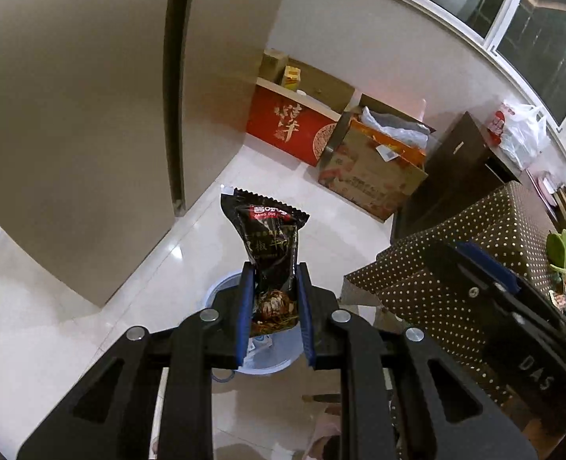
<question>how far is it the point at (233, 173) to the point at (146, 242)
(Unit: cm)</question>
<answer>Somewhere around 51 cm.</answer>
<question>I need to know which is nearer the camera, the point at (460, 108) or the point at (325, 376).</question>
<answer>The point at (325, 376) is in front.</answer>
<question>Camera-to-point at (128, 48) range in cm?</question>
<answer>About 25 cm from the camera.</answer>
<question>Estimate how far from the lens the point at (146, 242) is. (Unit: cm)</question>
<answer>68 cm or so.</answer>
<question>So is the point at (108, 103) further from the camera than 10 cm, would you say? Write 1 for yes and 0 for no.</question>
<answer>1</answer>
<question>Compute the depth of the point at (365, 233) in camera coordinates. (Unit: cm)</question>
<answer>Looks like 108 cm.</answer>
